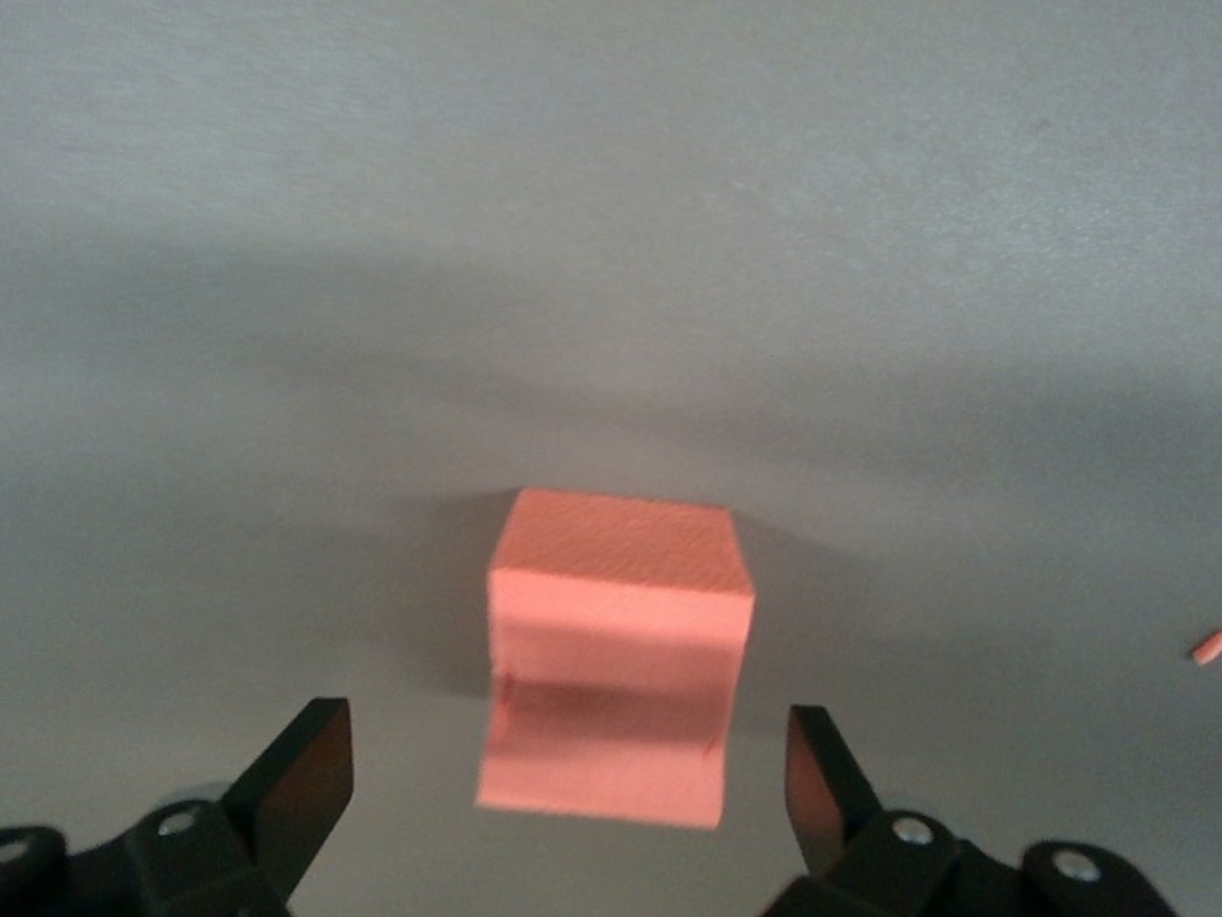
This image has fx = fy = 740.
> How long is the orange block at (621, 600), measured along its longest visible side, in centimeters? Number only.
7.9
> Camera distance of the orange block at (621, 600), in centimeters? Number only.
15.8
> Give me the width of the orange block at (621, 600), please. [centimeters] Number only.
5.4
